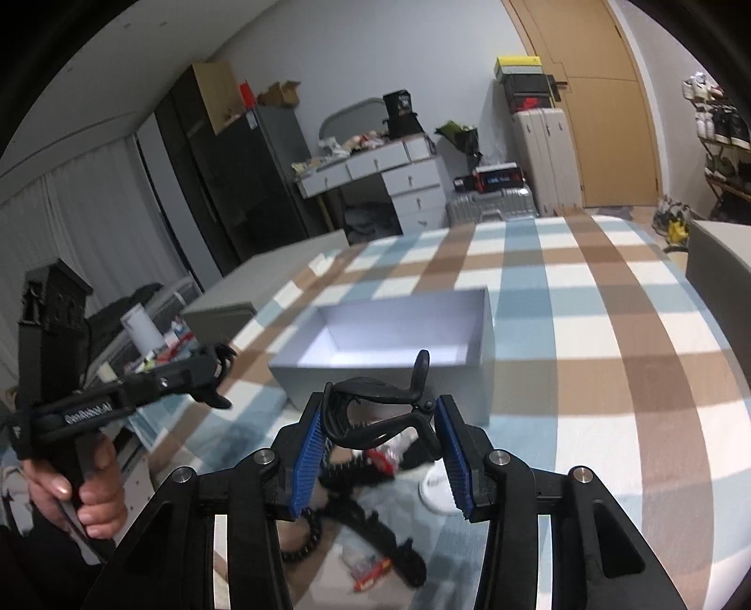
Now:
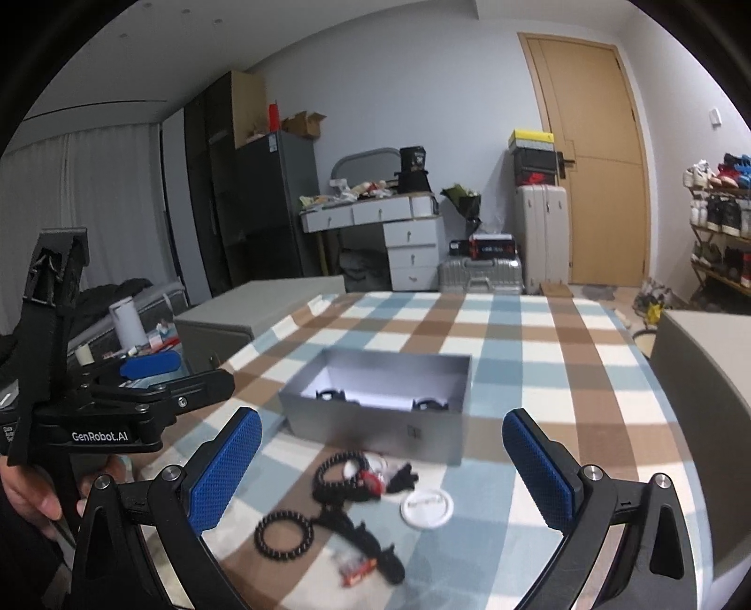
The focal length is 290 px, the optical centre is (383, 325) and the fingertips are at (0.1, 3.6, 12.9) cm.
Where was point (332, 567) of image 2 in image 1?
[343, 569]
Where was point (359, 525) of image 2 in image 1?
[370, 515]
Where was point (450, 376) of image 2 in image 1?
[466, 316]
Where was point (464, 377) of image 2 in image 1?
[483, 313]
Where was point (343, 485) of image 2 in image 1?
[349, 467]
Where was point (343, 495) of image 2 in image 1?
[350, 478]
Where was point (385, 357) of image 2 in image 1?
[392, 305]
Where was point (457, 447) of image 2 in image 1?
[482, 403]
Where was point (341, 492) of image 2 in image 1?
[347, 475]
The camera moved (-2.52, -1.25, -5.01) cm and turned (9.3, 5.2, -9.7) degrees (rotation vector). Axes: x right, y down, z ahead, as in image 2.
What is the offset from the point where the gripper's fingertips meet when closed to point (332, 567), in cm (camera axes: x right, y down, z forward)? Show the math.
In image 1: (343, 569)
Lens distortion: large, but it mostly cancels out here
Corrected for the turn = (343, 569) rotated by (-9.3, -5.2, 9.7) degrees = (253, 656)
Disparity in y = 656 - 567 = 89 px
Pixels from centre = 656 - 325 = 331 px
Depth = (focal length × move down - pixels from centre × move ahead) / disparity = (290 × (-1.25) - 331 × (-5.01)) / 89 = (-362.5 - (-1658.31)) / 89 = 1295.81 / 89 = 14.6 cm
Right of the camera ≈ -3.5 cm
Down from the camera ≈ 16.7 cm
Offset = (right, down, depth) - fingertips = (-3.5, 16.7, 14.6) - (0.1, 3.6, 12.9) = (-3.6, 13.1, 1.7) cm
Would the fingertips close on that exact spot? no
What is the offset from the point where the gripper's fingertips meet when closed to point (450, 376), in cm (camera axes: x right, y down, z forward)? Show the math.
In image 1: (466, 316)
Lens distortion: small
Corrected for the turn = (466, 316) rotated by (-9.3, -5.2, 9.7) degrees = (435, 375)
Disparity in x = 435 - 450 = -15 px
Pixels from centre = 435 - 383 = 52 px
Depth = (focal length × move right - pixels from centre × move ahead) / disparity = (290 × (-2.52) - 52 × (-5.01)) / (-15) = (-730.8 - (-260.52)) / (-15) = -470.28 / (-15) = 31.4 cm
Right of the camera ≈ 7.4 cm
Down from the camera ≈ 5.6 cm
Offset = (right, down, depth) - fingertips = (7.4, 5.6, 31.4) - (0.1, 3.6, 12.9) = (7.3, 2.0, 18.5) cm
Would the fingertips close on that exact spot? no
